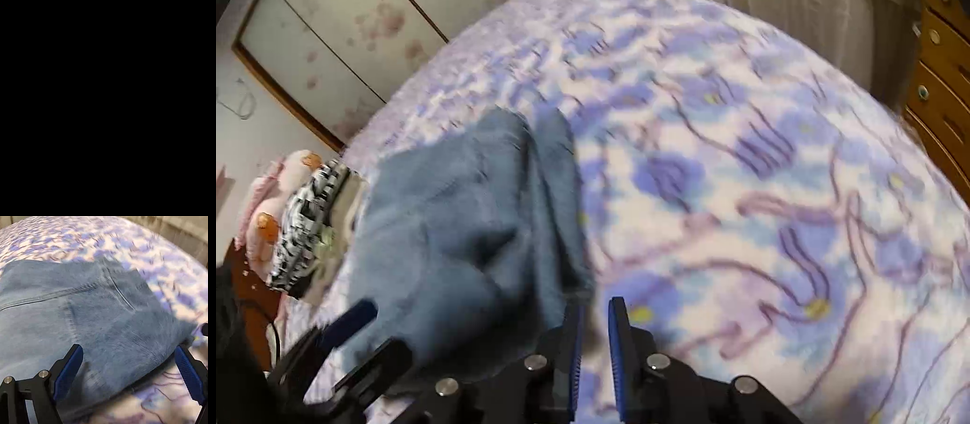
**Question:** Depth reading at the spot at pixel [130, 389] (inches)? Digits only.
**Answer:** 6.5

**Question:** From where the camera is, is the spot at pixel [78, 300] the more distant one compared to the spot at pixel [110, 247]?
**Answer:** No.

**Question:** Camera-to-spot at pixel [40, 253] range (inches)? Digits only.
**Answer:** 14.4

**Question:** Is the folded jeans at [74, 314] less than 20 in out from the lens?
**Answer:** Yes.

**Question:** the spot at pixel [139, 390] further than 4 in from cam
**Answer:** Yes.

